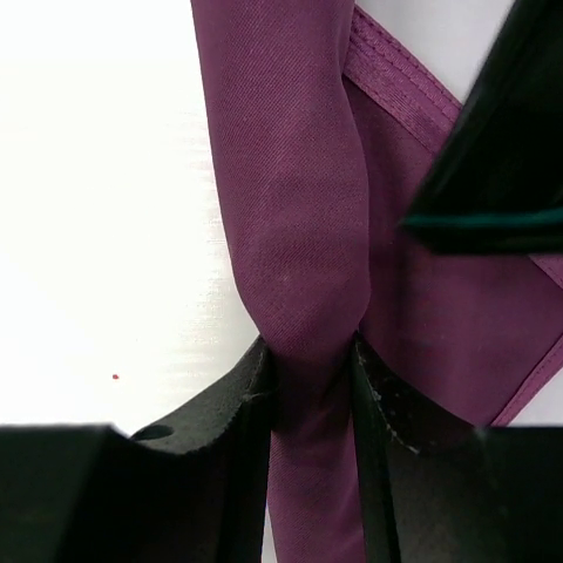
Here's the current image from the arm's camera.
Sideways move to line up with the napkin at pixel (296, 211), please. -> Roughly 0.003 m to the left for the napkin at pixel (296, 211).
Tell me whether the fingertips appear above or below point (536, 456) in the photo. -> In the photo, the fingertips are above point (536, 456).
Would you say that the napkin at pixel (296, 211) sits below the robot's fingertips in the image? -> No.
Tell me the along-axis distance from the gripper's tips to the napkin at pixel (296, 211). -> Roughly 0.012 m ahead of the tips.
